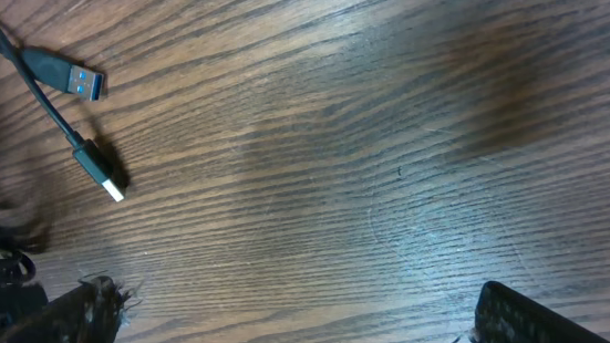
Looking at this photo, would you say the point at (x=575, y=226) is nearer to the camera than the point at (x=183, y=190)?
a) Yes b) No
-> a)
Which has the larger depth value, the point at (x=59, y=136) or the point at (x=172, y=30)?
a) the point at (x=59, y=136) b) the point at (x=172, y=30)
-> a)
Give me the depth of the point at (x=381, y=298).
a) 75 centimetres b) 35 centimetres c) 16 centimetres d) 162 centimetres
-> c)
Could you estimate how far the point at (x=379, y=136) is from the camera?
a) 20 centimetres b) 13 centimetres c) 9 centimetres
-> b)
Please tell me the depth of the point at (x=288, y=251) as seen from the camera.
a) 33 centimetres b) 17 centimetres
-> b)
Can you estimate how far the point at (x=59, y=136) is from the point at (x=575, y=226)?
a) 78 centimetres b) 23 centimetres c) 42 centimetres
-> b)
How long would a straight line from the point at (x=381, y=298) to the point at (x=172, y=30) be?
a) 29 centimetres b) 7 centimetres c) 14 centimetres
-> c)
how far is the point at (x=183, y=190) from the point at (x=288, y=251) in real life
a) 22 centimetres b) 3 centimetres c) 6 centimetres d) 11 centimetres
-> c)
